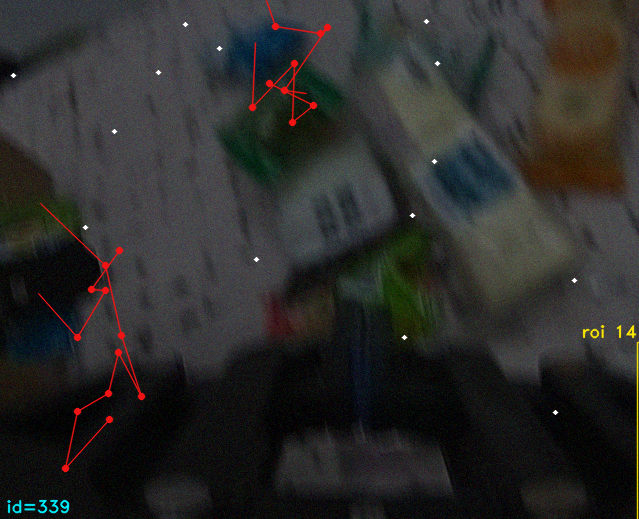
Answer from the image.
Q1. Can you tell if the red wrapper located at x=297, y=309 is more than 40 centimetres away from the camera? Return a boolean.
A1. False

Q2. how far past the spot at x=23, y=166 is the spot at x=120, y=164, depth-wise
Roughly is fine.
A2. Depth difference is 5 centimetres.

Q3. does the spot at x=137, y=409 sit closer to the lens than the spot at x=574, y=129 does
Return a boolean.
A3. True

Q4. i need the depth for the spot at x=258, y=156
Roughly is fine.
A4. Its depth is about 28 centimetres.

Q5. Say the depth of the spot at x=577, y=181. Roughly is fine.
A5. I'd say 25 centimetres.

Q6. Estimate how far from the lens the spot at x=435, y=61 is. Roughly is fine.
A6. Its depth is about 28 centimetres.

